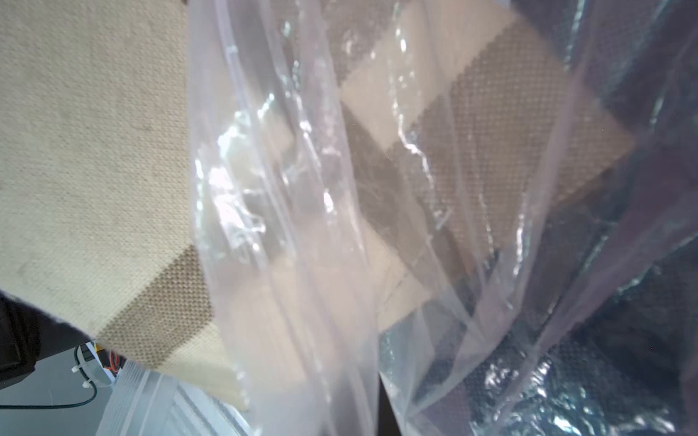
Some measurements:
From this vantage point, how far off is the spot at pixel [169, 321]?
13.4cm
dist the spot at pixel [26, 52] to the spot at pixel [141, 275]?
8.6cm
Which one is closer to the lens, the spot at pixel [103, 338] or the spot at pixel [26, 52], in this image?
The spot at pixel [26, 52]
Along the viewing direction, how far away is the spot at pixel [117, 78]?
10.8cm
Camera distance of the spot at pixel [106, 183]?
11.8cm
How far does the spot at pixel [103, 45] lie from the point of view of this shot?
10.5cm
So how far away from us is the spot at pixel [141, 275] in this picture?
12.9cm
